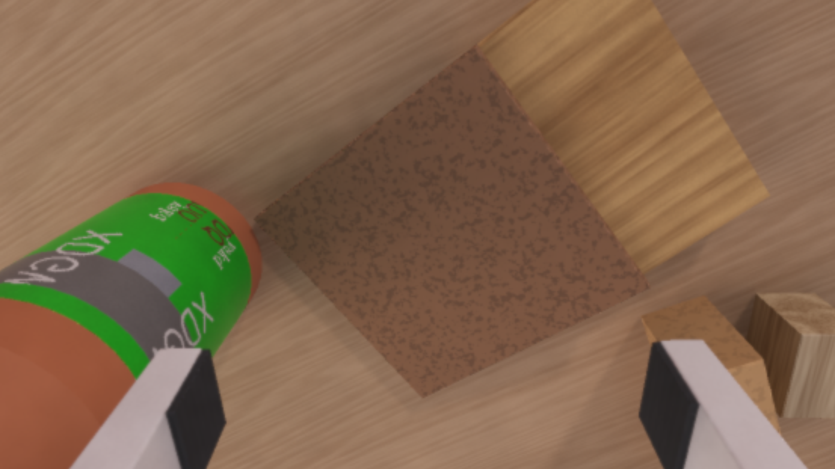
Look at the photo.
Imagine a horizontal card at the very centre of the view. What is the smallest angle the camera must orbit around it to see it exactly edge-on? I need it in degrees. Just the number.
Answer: 68
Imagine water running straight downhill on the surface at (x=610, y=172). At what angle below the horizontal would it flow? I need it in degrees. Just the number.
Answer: 0
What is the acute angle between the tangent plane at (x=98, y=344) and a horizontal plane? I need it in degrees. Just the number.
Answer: 89
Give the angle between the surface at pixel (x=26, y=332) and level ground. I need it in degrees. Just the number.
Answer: 90
